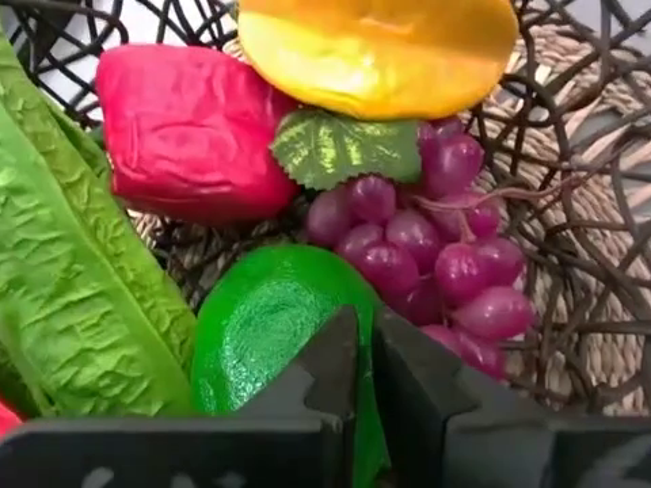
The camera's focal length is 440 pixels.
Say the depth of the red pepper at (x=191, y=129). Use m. 0.153 m
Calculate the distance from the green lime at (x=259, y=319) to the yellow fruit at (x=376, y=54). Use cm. 9.5 cm
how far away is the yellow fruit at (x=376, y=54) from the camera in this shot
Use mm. 147 mm
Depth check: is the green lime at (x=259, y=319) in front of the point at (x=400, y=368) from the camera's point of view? no
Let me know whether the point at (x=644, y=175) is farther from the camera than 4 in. yes
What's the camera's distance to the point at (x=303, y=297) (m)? 0.119 m
